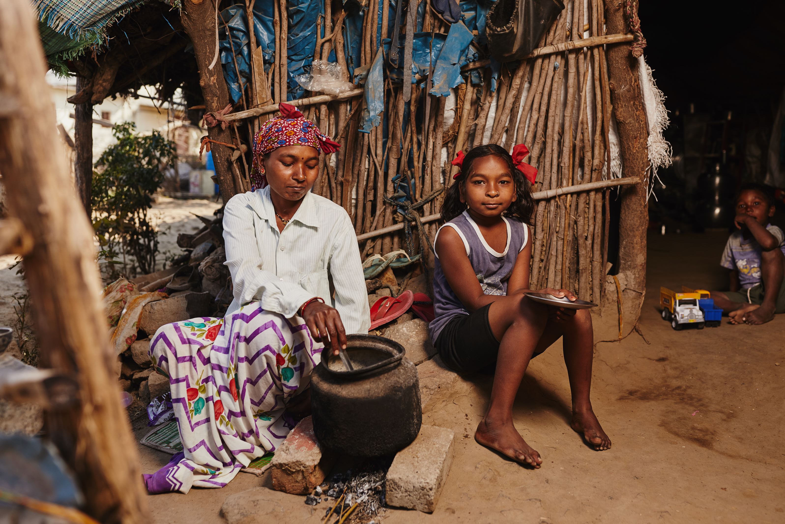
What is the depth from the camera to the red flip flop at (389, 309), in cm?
327.0
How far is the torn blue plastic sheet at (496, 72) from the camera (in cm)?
336.3
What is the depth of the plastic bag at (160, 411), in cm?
309.2
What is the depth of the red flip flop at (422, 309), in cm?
333.8
